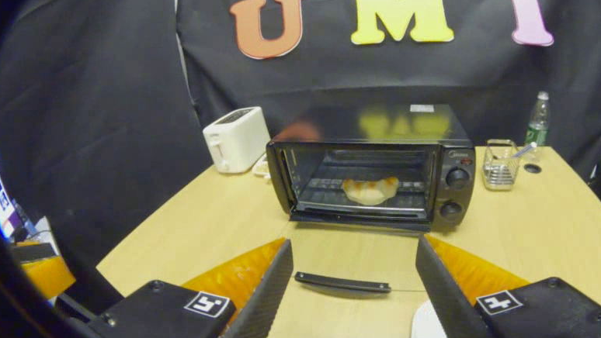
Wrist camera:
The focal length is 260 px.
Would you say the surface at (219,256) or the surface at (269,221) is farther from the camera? The surface at (269,221).
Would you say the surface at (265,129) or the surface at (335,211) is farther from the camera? The surface at (265,129).
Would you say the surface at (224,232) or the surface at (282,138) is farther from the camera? The surface at (224,232).
